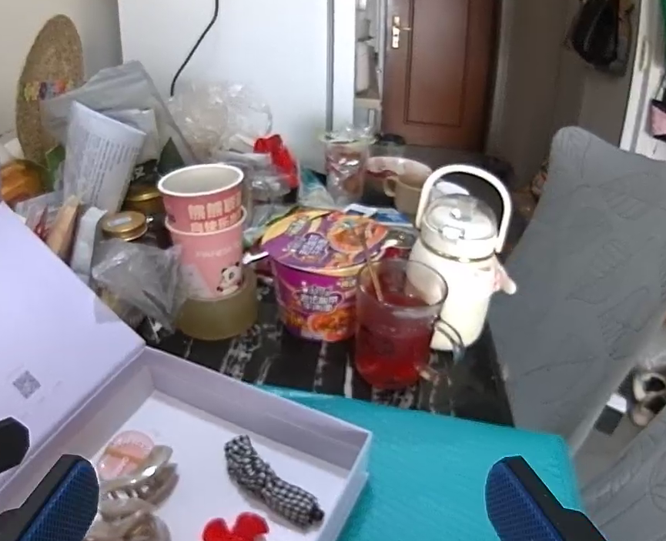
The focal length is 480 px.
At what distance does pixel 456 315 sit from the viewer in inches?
18.61

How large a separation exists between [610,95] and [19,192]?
6.815 feet

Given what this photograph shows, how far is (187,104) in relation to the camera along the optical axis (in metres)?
0.677

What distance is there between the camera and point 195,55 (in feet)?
2.909

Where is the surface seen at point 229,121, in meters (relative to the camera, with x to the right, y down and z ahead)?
(-0.152, -0.228, 0.685)

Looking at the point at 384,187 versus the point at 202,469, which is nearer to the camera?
the point at 202,469

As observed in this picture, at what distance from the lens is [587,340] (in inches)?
23.93

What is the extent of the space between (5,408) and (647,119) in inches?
76.25

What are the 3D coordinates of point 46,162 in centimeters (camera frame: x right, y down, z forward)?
(-40.8, -16.7, 58.5)

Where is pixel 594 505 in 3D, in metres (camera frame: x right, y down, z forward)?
(0.290, 0.243, 0.410)

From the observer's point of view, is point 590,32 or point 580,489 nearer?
point 580,489

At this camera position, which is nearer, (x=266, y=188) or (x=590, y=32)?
(x=266, y=188)

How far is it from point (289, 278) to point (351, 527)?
0.831 feet

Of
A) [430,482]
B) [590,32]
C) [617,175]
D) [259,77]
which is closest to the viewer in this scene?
[430,482]

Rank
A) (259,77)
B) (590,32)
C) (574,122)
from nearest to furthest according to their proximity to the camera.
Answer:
(259,77) → (590,32) → (574,122)

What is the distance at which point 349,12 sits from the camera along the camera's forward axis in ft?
2.798

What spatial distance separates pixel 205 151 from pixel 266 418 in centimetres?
45.0

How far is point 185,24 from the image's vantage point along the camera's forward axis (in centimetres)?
85.3

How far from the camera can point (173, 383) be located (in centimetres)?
40.6

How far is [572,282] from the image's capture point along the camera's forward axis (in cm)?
68.5

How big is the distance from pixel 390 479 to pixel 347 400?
9.4cm

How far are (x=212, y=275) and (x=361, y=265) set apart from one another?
0.156m

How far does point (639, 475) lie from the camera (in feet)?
1.226
